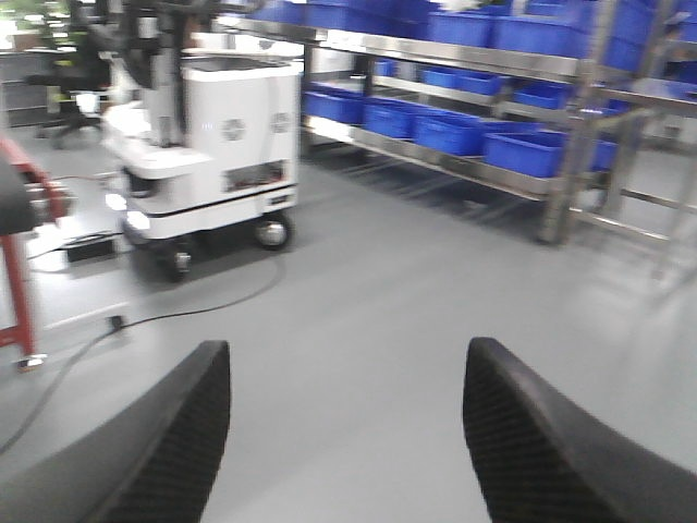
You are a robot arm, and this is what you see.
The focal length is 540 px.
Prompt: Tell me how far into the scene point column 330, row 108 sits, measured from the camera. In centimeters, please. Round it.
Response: About 353 cm

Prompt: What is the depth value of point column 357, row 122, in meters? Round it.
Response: About 3.49 m

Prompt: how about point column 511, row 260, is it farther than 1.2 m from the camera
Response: Yes

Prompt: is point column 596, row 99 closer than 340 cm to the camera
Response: Yes

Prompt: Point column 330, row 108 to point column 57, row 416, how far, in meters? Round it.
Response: About 2.52 m

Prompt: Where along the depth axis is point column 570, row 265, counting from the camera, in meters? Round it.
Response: About 2.60 m

